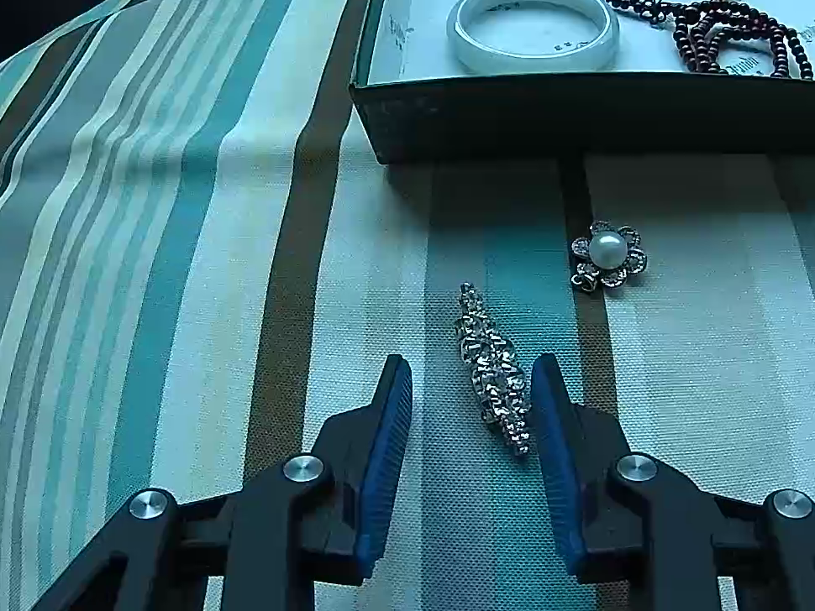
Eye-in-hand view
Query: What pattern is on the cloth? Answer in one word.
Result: Stripes
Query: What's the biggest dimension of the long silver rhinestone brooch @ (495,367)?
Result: 5 centimetres.
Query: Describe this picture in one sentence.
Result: A two-fingered gripper is open around a long, sparkly silver ornament on a cloth, with a flower-shaped ornament and a dark-sided box holding a pale bangle and dark beads beyond it.
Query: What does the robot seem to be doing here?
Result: It seems to be picking up or putting down a piece of jewelry near an open box.
